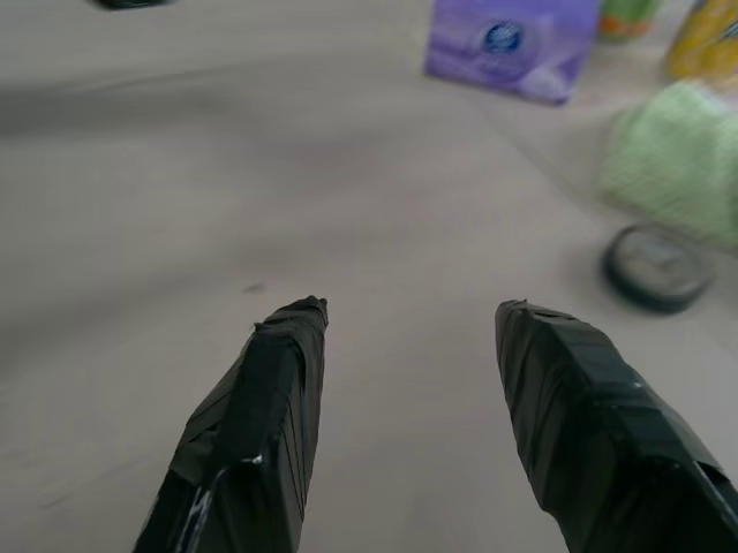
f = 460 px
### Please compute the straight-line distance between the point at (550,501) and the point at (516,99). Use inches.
13.6

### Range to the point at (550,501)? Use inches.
2.9

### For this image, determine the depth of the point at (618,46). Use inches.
15.6

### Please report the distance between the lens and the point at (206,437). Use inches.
2.4

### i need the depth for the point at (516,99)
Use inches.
14.0

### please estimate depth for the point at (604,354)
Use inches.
2.7

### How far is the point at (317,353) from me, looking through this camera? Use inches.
3.5

